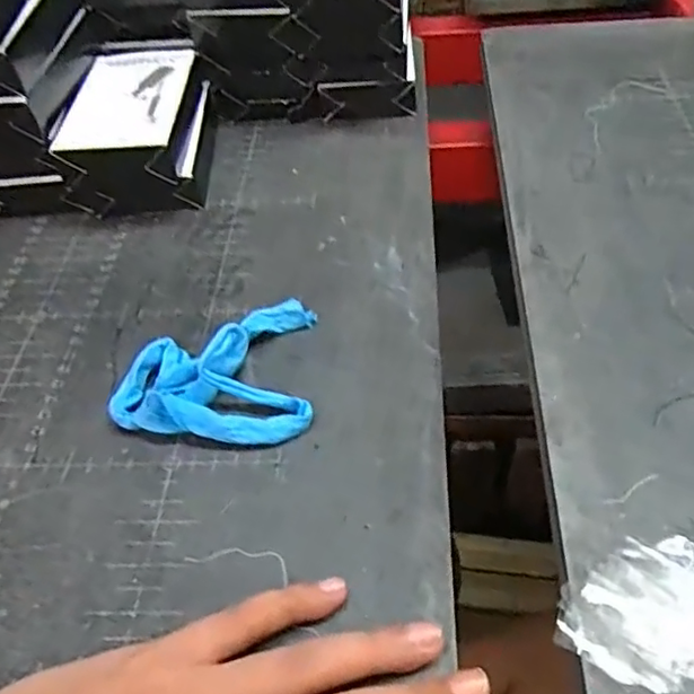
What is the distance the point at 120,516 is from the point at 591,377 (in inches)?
8.91

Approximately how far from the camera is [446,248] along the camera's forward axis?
2.070 ft

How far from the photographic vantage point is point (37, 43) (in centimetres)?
42.0

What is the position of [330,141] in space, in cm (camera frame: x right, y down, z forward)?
(-1.2, -14.6, 48.9)

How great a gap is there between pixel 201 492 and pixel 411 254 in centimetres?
18.2

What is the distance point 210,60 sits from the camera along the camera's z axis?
0.482m

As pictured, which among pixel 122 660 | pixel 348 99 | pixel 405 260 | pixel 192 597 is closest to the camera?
pixel 122 660

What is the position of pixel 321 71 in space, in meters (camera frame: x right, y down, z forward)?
(-0.018, -0.192, 0.483)

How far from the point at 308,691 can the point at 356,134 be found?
380 mm

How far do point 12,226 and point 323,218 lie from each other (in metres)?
0.208

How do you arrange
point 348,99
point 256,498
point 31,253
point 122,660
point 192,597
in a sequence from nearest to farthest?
point 122,660 → point 192,597 → point 256,498 → point 31,253 → point 348,99

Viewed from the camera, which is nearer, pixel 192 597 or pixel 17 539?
pixel 192 597

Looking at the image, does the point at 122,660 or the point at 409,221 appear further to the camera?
the point at 409,221

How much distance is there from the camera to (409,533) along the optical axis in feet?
0.909

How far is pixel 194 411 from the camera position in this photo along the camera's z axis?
1.028 feet

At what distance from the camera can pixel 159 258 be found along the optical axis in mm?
413

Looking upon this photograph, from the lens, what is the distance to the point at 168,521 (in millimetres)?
297

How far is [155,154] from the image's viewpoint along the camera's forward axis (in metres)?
0.415

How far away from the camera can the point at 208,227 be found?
0.433 metres

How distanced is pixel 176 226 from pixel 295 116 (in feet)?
0.429

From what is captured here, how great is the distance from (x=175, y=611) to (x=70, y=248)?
255 millimetres

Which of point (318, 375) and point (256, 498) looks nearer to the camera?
point (256, 498)

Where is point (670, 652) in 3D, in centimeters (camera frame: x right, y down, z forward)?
(11.4, 10.8, 23.3)
